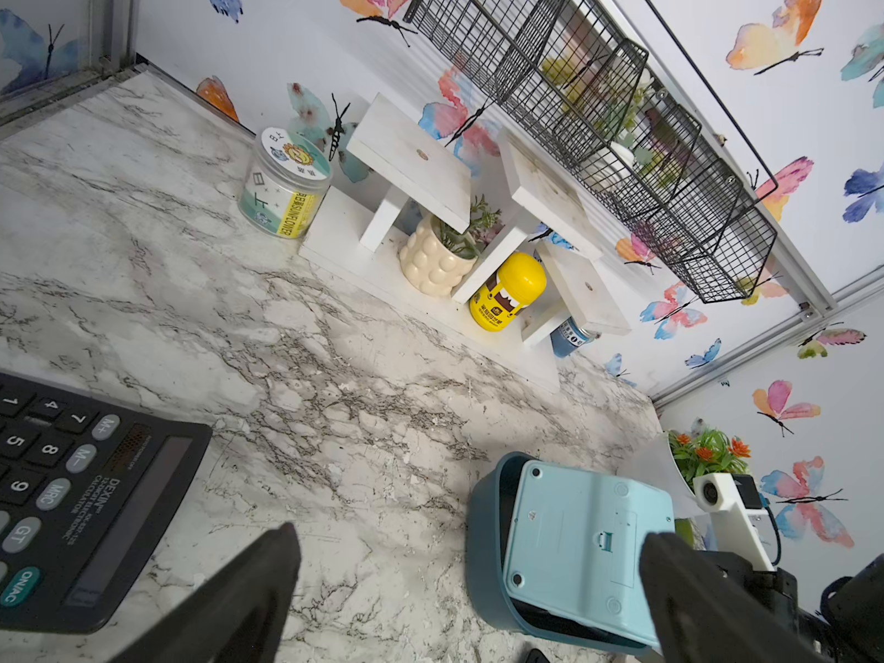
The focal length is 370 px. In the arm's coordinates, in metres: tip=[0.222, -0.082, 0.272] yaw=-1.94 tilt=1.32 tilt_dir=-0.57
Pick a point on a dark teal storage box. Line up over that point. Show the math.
Dark teal storage box: at (490, 512)
Going straight down, the gripper lands at: (220, 660)
Gap right in the image ≈ 0.189 m
Gap up in the image ≈ 0.116 m
Image right, in the arm's axes = (cos(yaw), sin(yaw)) = (cos(-1.94), sin(-1.94)) = (-0.361, -0.933)
Image up, in the arm's axes = (-sin(yaw), cos(yaw)) = (0.933, -0.361)
Move = gap right × image right + gap up × image up = 0.189 × (-0.361, -0.933) + 0.116 × (0.933, -0.361) = (0.040, -0.218) m
Target = tip + move = (0.222, -0.082) + (0.040, -0.218) = (0.262, -0.300) m
Distance to move = √(0.040² + (-0.218)²) = 0.222 m
Lined up before moving (within 0.02 m)? 0.222 ≥ 0.02, so no
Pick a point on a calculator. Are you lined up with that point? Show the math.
Calculator: at (63, 475)
Going straight down, the gripper lands at: (220, 660)
Gap right in the image ≈ -0.127 m
Gap up in the image ≈ 0.074 m
Image right, in the arm's axes = (cos(yaw), sin(yaw)) = (cos(-1.94), sin(-1.94)) = (-0.361, -0.933)
Image up, in the arm's axes = (-sin(yaw), cos(yaw)) = (0.933, -0.361)
Move = gap right × image right + gap up × image up = -0.127 × (-0.361, -0.933) + 0.074 × (0.933, -0.361) = (0.115, 0.092) m
Target = tip + move = (0.222, -0.082) + (0.115, 0.092) = (0.337, 0.010) m
Distance to move = √(0.115² + 0.092²) = 0.147 m
Lined up (within 0.02 m)? 0.147 ≥ 0.02, so no
